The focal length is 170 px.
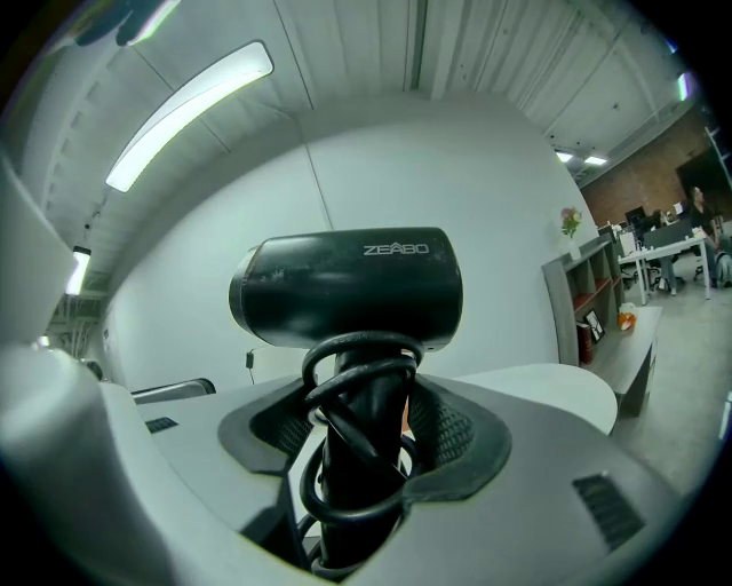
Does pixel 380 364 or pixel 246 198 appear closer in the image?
pixel 380 364

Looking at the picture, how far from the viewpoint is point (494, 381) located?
609 millimetres

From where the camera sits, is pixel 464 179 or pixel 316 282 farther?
pixel 464 179

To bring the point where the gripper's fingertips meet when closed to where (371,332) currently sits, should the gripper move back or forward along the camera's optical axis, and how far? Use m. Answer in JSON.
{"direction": "back", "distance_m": 0.025}

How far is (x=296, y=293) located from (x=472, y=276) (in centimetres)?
82.3

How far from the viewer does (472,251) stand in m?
0.722

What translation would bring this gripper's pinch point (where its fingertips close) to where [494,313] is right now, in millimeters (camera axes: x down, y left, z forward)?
(58, -615, 582)

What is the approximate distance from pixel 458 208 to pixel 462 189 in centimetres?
13.3

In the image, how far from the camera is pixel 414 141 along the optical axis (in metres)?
0.802

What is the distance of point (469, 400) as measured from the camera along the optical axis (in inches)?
2.42

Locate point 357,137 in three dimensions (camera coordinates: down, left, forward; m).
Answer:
(-0.893, 0.040, 0.827)

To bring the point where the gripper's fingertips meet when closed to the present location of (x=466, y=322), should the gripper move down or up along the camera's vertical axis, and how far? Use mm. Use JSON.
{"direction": "down", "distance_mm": 94}

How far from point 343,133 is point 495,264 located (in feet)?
3.721

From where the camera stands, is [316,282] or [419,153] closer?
[316,282]

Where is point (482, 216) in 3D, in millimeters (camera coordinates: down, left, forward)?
(-365, -595, 735)

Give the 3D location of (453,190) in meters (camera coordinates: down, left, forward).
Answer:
(-0.505, -0.458, 0.757)

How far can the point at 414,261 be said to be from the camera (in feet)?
0.274

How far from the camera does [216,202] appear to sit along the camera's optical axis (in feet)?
2.834

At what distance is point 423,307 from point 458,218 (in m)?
0.861

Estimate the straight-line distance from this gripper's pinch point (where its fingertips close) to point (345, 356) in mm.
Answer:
23

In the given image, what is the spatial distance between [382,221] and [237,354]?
987 mm

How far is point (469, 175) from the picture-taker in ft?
2.496

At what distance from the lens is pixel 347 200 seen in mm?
785

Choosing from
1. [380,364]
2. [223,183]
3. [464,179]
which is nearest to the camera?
[380,364]

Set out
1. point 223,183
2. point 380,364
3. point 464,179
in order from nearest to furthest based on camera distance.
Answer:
point 380,364 < point 464,179 < point 223,183

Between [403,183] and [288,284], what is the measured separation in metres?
0.897

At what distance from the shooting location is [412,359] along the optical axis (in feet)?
0.286
